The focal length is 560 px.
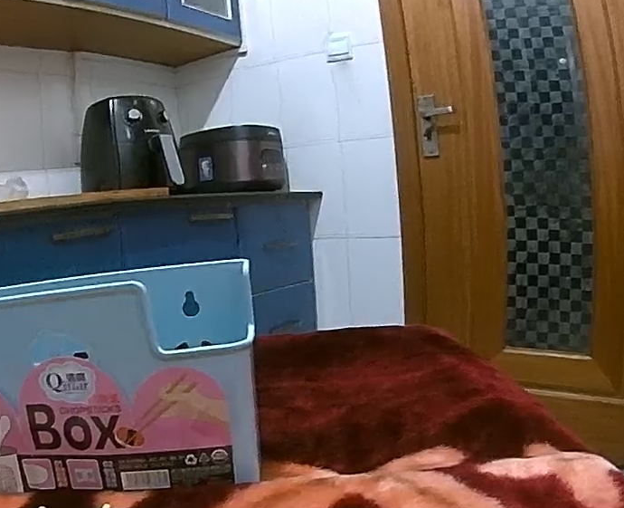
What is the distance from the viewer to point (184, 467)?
266 millimetres

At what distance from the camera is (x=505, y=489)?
0.779 ft

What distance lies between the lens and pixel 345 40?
5.325ft

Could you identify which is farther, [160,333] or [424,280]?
[424,280]

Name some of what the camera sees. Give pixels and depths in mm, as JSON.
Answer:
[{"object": "air fryer", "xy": [127, 145], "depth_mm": 1323}, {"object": "wooden door", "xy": [522, 111], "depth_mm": 1416}]

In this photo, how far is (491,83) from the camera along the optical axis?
4.734 ft

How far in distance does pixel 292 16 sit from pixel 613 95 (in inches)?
38.91

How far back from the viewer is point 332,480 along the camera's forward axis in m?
0.256

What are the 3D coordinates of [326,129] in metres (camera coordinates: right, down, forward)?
(0.050, -0.387, 1.688)

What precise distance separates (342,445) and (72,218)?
31.40 inches

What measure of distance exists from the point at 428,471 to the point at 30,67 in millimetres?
1567

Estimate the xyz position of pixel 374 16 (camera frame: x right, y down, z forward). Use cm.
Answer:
(19.9, -72.6, 157.3)

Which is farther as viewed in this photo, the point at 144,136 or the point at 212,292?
the point at 144,136

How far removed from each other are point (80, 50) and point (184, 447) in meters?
1.587

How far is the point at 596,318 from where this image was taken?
1.362m

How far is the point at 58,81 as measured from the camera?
4.855 feet

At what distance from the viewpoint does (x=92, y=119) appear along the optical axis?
4.429 feet

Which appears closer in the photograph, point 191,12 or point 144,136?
point 144,136
